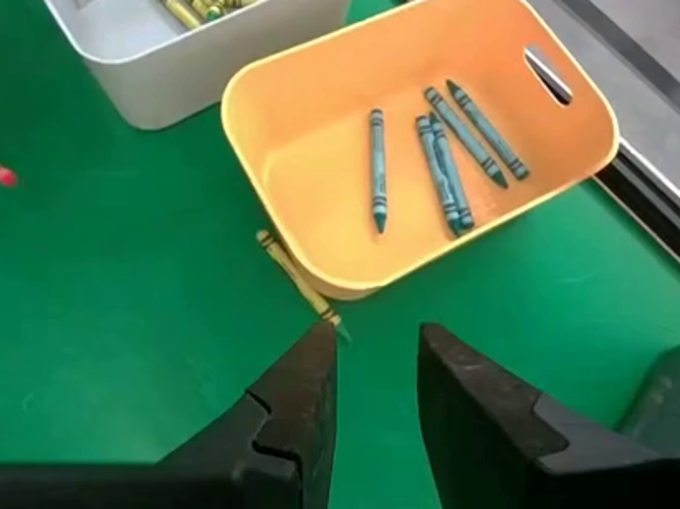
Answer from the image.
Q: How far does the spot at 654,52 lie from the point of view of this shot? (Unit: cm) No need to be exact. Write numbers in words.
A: one hundred fifty-eight centimetres
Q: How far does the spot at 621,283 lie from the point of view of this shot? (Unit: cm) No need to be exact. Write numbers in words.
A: thirty-six centimetres
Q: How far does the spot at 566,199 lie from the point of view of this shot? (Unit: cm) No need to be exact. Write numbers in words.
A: thirty-eight centimetres
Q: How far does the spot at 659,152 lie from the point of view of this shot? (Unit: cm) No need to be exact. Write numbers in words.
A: one hundred forty-six centimetres
